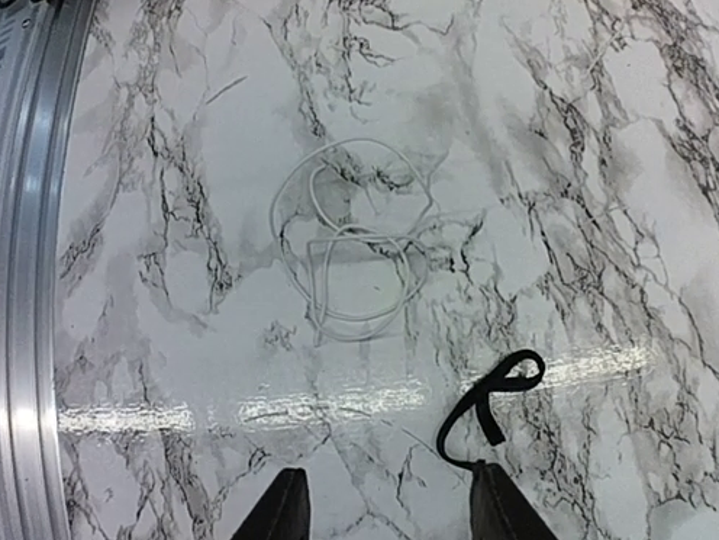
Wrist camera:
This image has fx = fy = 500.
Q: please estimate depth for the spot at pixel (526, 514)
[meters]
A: Approximately 0.074 m.
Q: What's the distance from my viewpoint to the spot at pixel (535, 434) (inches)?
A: 8.3 in or so.
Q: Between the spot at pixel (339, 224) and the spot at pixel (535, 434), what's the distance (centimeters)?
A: It's about 13.7 cm.
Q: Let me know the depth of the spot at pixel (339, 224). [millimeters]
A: Around 246 mm.
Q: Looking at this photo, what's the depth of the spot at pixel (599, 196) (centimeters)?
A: Looks like 22.9 cm.
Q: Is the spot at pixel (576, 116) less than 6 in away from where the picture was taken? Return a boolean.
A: False
